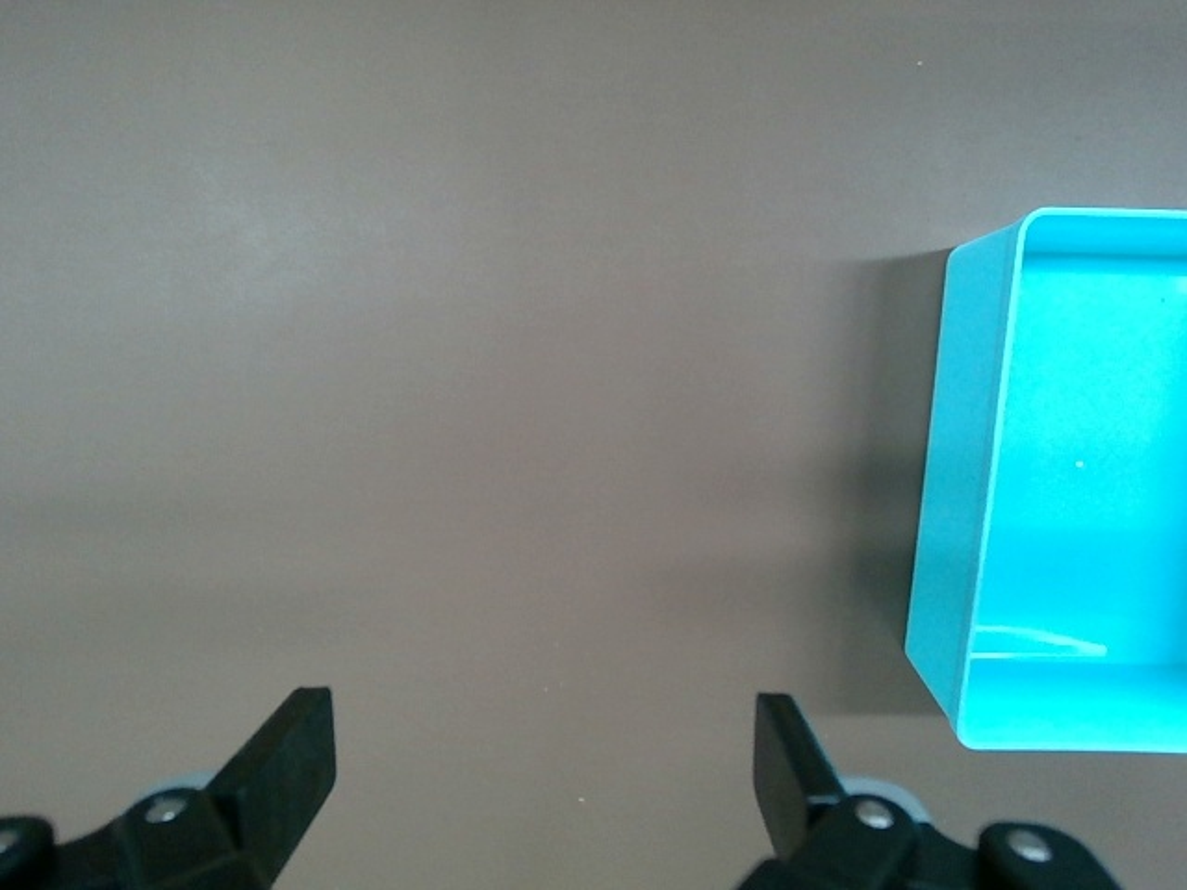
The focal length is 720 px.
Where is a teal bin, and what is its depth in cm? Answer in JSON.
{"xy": [1048, 592], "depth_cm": 52.3}
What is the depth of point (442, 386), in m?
0.50
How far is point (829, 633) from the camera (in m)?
0.53
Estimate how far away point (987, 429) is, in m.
0.42
